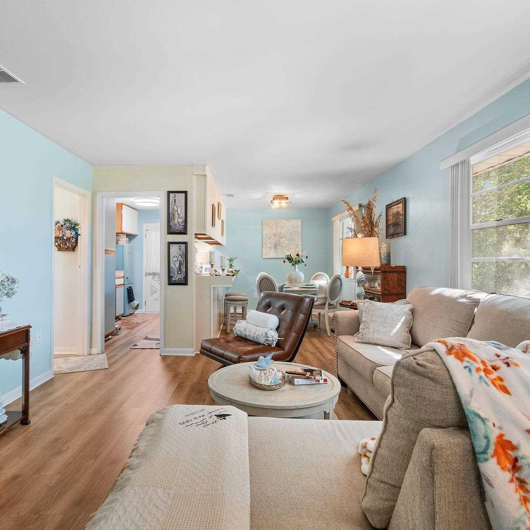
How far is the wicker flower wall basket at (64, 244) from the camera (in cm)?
421.9
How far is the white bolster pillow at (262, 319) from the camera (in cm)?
320.1
